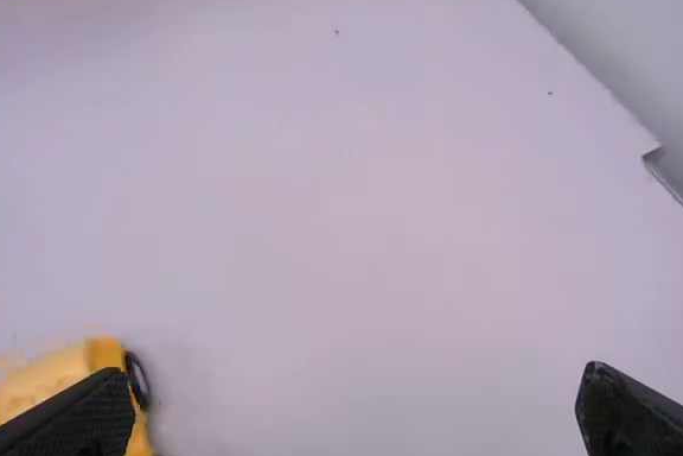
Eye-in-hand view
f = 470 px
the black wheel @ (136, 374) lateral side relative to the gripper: left
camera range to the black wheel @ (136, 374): 20.5 centimetres
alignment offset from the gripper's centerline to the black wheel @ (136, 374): left 9.6 centimetres and down 7.8 centimetres
